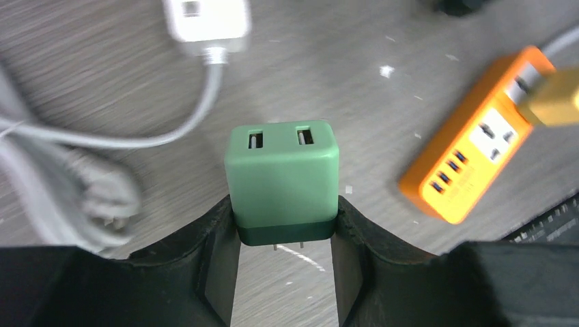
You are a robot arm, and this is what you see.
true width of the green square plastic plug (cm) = 3.9
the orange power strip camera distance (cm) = 23.2
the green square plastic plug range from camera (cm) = 9.8
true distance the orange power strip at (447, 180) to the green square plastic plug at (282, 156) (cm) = 18.6
